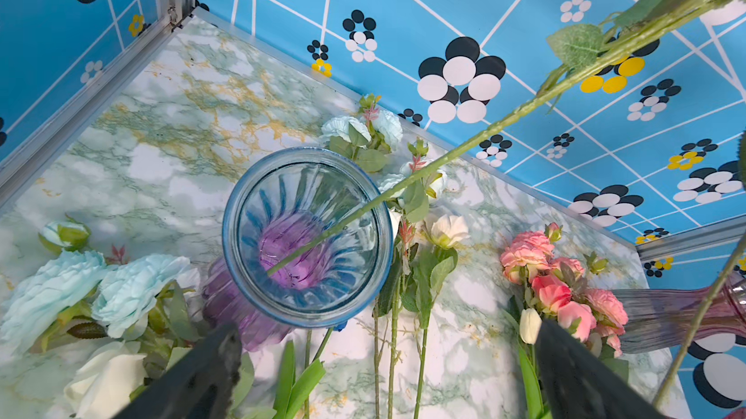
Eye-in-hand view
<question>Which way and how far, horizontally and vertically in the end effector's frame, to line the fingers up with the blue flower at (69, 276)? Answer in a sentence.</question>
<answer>Go 245 mm left and 90 mm down.</answer>
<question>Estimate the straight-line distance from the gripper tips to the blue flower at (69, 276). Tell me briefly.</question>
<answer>roughly 284 mm</answer>
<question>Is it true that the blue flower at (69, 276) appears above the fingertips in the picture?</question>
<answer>Yes.</answer>
